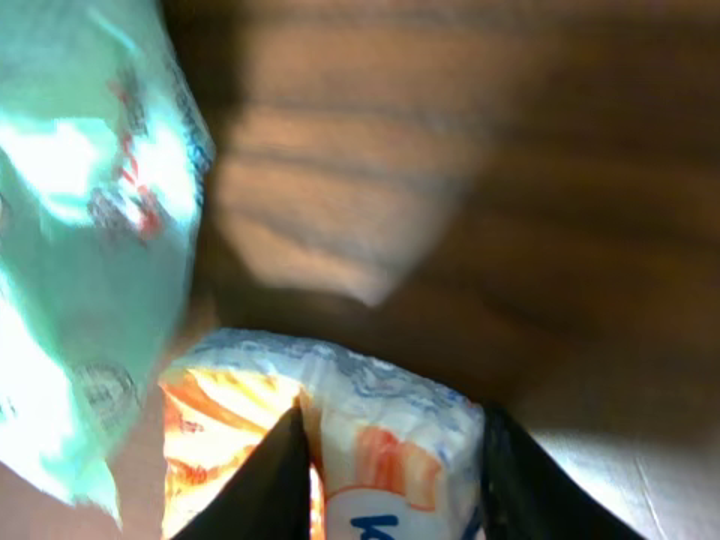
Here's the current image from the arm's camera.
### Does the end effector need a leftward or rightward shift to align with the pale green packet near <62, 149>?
Left.

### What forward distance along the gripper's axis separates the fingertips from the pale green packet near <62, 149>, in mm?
Around 12 mm.

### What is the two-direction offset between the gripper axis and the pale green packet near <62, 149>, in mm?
Left: 55 mm; up: 55 mm.

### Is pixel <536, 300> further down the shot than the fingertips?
No.

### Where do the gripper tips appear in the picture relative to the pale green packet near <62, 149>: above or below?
Below.

